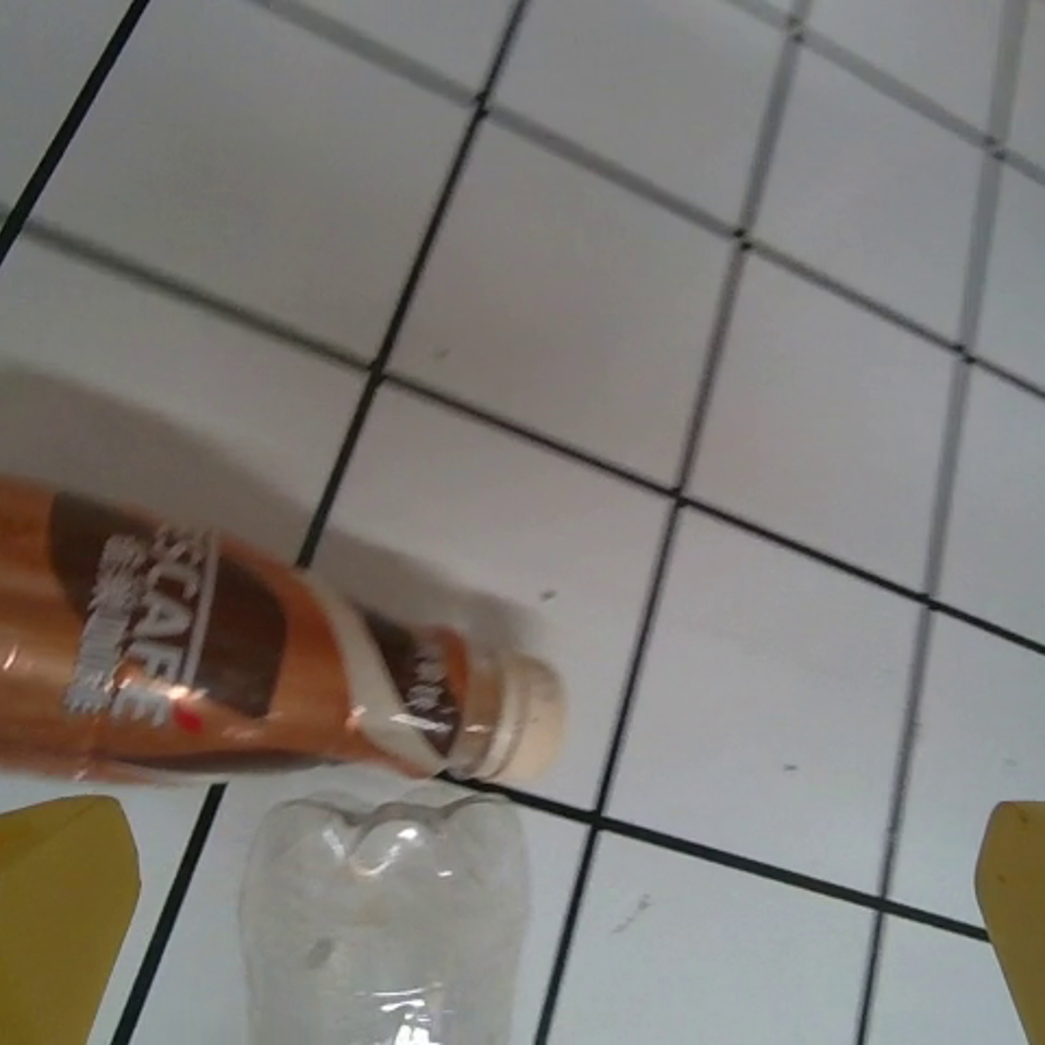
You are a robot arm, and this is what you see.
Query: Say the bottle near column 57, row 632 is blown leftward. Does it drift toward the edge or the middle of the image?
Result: the edge
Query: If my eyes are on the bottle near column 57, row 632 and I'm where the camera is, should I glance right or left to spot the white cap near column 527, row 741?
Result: right
